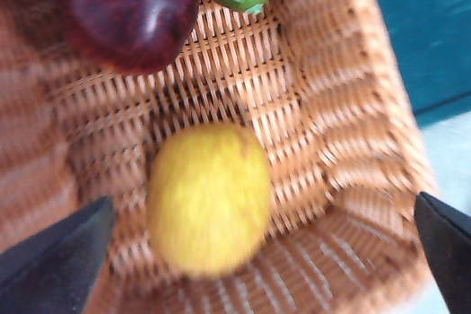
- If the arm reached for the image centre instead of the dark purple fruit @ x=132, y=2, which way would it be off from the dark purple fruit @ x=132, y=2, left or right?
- Right.
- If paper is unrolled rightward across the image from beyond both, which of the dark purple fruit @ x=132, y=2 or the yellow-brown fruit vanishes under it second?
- The yellow-brown fruit.
